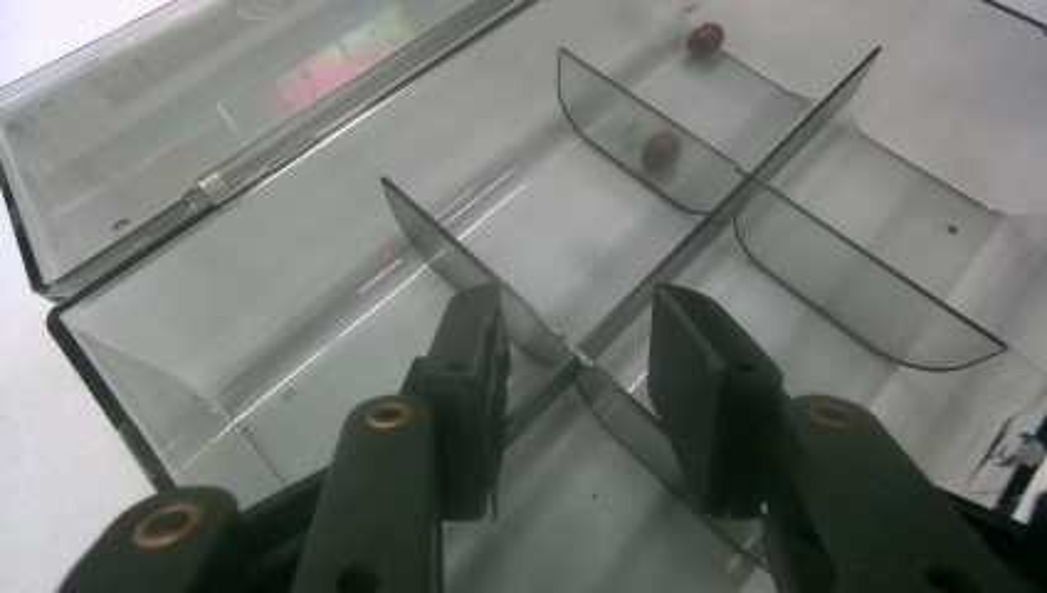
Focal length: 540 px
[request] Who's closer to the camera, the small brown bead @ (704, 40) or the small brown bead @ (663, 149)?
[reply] small brown bead @ (663, 149)
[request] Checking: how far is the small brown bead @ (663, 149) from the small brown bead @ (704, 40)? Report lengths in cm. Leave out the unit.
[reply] 5.9
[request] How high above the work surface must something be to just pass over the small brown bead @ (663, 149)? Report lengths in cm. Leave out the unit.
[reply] 1.9
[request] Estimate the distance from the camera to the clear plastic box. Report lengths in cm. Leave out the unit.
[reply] 13.4
